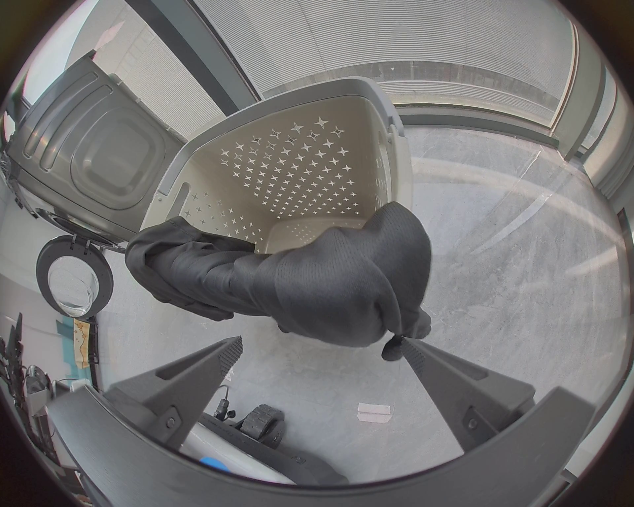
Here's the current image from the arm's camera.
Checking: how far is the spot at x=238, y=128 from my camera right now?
Approx. 23.9 centimetres

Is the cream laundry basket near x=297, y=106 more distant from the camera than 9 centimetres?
Yep

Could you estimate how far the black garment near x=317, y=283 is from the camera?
Approx. 7.7 centimetres

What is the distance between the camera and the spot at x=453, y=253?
Approx. 36.8 centimetres

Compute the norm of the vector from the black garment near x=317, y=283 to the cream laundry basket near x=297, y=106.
Approx. 25.6 centimetres

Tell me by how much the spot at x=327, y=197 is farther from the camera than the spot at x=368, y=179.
Approx. 10.8 centimetres

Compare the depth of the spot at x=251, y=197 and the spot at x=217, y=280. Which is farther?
The spot at x=251, y=197

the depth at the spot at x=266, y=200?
Approx. 43.9 centimetres

